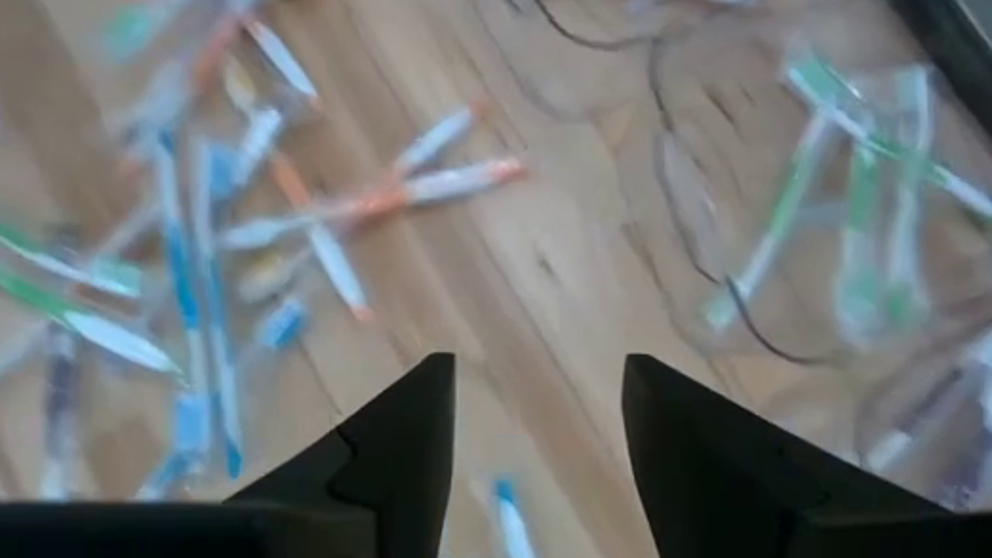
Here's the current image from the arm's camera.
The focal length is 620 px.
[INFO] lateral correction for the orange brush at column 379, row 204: left 7.0 cm
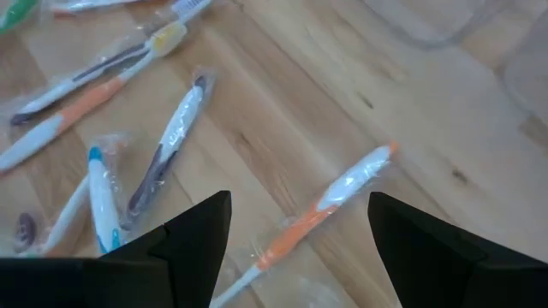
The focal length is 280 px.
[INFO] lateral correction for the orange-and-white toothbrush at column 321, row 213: right 1.9 cm
